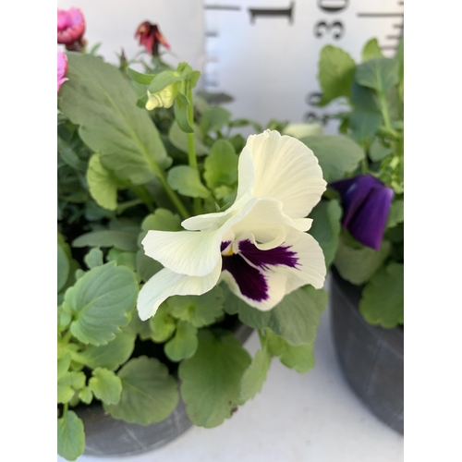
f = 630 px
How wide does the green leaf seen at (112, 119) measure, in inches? That'd be about 0.9in.
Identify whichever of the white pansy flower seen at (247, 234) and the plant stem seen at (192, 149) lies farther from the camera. It's the plant stem.
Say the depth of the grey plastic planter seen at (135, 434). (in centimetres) Depth: 24.5cm.
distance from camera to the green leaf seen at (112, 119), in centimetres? About 23.1cm from the camera.
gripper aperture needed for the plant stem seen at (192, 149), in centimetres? 0.3cm or so.
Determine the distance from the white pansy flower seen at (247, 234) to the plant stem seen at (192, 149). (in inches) I get 2.2in.
